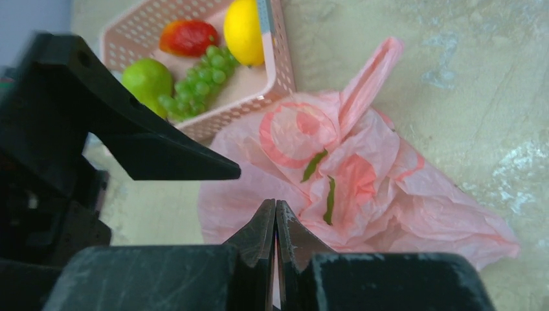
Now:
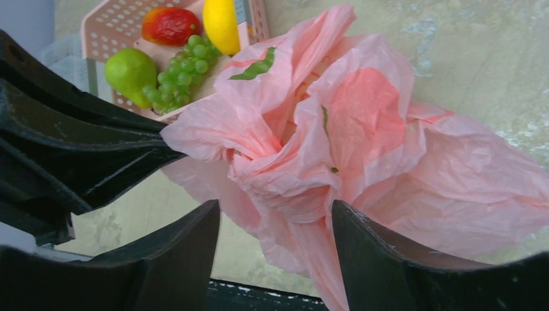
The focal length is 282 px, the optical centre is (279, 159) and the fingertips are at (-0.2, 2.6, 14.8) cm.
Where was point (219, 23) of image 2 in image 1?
[240, 34]
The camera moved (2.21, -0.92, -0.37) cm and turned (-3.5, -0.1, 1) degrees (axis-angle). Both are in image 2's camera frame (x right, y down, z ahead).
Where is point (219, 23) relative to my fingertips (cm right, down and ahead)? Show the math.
In image 1: (240, 34)
Lens distortion: small
Without the rotation = (240, 34) rotated by (3.5, 0.1, -1) degrees = (237, 14)
Disparity in x = 237 − 219 = 18 px
Pixels from centre = 237 − 279 = -42 px
Depth = (focal length × move right − pixels from centre × move ahead) / disparity = (282 × 2.21 − (-42) × (-0.37)) / 18 = (623.22 − 15.54) / 18 = 607.68 / 18 = 33.8 cm
Right of the camera ≈ -7.4 cm
Down from the camera ≈ -16.5 cm
Offset = (right, down, depth) − fingertips = (-7.4, -16.5, 33.8) − (-0.2, 2.6, 14.8) = (-7.2, -19.1, 19.0) cm
Between the fingers? no
